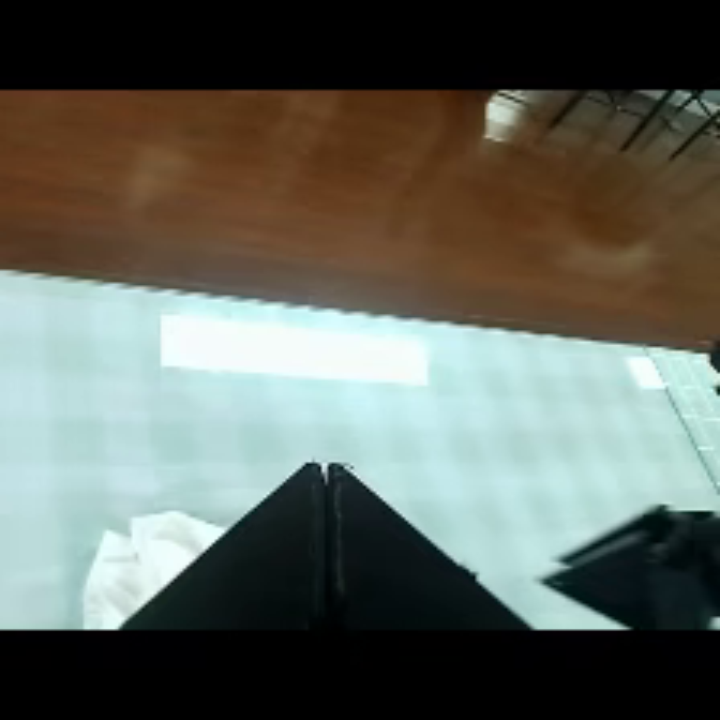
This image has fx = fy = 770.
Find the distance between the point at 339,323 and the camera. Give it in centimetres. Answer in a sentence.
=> Relative to the camera, the point at 339,323 sits at a depth of 79.7 cm.
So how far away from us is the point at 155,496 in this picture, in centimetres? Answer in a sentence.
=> The estimated depth of the point at 155,496 from the camera is 59.2 cm.
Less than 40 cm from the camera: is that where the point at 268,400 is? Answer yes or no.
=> No
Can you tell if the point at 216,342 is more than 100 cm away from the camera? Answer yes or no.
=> No
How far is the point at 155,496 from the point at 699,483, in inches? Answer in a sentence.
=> The point at 155,496 and the point at 699,483 sit about 26.9 in from each other.
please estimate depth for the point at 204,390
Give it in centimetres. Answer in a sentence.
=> Relative to the camera, the point at 204,390 sits at a depth of 66.7 cm.
